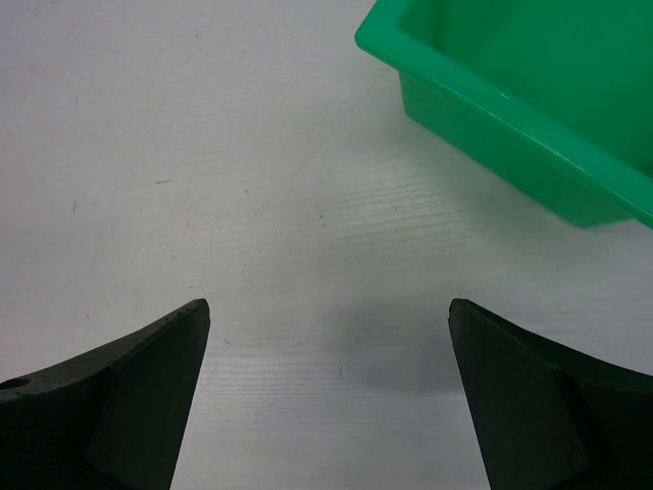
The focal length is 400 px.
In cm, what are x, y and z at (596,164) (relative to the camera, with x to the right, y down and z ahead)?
(7.2, -2.4, 10.9)

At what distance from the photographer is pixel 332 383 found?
200 mm

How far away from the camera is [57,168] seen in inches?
9.50

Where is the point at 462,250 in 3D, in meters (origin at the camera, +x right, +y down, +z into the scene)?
(0.060, 0.000, 0.189)

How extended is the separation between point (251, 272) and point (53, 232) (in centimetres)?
13.2

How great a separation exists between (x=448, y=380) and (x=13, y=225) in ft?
0.891

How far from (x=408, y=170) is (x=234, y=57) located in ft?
0.378

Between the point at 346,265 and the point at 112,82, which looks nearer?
the point at 346,265

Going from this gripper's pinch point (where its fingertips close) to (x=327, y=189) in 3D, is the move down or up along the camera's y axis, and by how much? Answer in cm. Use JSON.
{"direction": "up", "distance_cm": 4.9}

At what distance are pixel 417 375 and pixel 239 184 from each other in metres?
0.133

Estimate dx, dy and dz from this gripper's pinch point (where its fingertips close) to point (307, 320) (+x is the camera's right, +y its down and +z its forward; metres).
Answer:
(-0.012, 0.017, 0.055)

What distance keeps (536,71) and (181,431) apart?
0.205 metres

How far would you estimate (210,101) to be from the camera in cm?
22.0

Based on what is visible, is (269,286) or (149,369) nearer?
(149,369)

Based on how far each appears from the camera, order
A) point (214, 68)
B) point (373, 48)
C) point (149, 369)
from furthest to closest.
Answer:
point (214, 68) > point (373, 48) > point (149, 369)

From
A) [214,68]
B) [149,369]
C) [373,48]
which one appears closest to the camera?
[149,369]

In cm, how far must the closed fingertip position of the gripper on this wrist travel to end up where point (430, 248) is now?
6.6

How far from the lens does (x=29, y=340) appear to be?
0.242 m

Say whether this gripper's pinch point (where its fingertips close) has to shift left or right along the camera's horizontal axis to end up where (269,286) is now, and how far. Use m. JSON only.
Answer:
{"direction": "left", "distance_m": 0.032}

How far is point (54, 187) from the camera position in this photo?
241 mm

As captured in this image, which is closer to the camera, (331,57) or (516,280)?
(516,280)

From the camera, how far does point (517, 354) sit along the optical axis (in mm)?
94

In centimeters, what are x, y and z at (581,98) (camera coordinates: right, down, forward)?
(11.1, -6.9, 17.8)

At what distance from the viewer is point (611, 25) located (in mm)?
176

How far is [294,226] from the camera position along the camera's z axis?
207 mm

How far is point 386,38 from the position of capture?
0.124 m

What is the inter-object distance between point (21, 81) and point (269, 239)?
0.196 metres
